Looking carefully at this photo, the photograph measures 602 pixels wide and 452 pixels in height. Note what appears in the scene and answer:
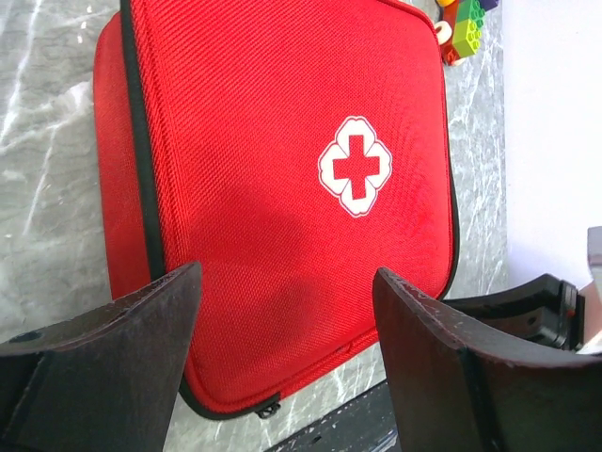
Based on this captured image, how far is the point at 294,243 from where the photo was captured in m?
0.189

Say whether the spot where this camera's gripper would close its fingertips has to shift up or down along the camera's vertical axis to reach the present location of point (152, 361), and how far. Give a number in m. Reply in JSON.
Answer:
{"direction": "down", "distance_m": 0.020}

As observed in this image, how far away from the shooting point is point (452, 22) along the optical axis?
0.477 m

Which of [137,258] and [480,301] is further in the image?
[480,301]

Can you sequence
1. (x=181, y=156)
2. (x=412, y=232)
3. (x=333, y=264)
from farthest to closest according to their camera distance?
(x=412, y=232) > (x=333, y=264) > (x=181, y=156)

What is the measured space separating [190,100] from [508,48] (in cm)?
76.1

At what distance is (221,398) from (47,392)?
11.2cm

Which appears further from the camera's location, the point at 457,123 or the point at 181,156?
the point at 457,123

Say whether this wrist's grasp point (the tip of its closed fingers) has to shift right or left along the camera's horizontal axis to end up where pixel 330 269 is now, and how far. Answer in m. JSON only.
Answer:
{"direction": "right", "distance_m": 0.023}

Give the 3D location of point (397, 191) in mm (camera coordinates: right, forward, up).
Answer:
(66, 248, 25)

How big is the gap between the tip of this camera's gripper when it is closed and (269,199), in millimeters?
44

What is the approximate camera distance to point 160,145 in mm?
145

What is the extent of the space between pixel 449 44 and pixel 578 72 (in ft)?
1.084

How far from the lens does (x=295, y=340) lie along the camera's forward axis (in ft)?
0.622

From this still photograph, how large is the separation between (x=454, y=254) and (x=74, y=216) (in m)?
0.274

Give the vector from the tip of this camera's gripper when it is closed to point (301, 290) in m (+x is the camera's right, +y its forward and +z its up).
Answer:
(0.007, 0.042, -0.015)

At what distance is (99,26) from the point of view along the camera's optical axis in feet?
0.691

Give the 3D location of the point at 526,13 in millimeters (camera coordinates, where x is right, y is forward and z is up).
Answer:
(424, 681, 401)

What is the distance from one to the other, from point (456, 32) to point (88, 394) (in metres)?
0.543

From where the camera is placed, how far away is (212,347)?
0.523ft

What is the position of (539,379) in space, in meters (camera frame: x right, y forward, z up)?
(0.031, 0.047, -0.020)

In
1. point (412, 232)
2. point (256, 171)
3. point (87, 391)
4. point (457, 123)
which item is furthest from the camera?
point (457, 123)

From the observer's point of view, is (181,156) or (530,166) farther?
(530,166)

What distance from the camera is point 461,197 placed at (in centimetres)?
55.1

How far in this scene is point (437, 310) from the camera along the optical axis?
0.097 metres

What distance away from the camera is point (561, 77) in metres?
0.647

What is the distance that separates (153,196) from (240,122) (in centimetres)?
5.2
